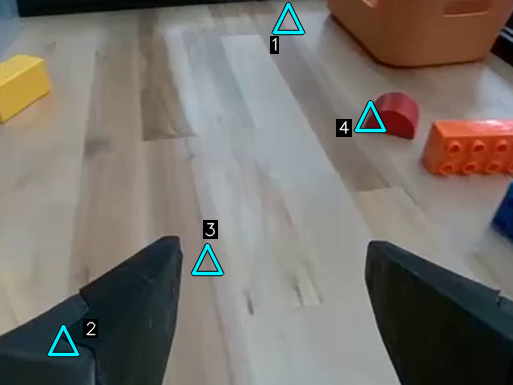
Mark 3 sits 0.254 m from the camera.
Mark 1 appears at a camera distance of 0.532 m.
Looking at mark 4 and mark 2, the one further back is mark 4.
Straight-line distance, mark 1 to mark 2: 0.527 m.
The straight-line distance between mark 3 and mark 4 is 0.179 m.
